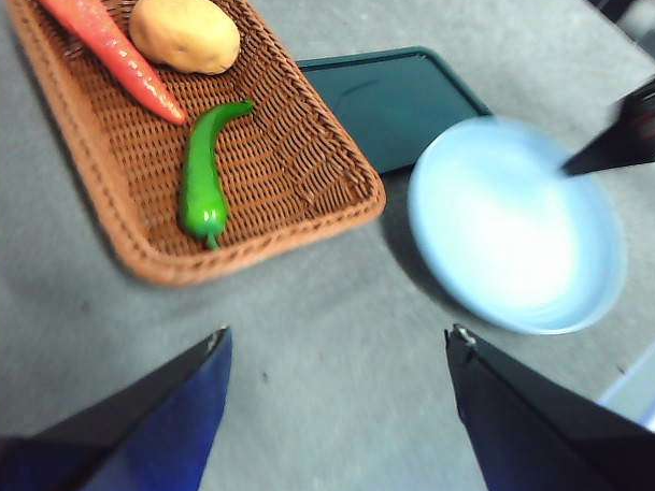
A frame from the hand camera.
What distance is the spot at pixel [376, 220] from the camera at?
43.4 cm

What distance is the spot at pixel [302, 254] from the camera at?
39.1 cm

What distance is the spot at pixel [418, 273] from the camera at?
41.6 cm

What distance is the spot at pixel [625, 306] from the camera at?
47.3 cm

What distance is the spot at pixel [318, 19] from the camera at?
58.9 cm

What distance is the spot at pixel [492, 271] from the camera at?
43.4 cm

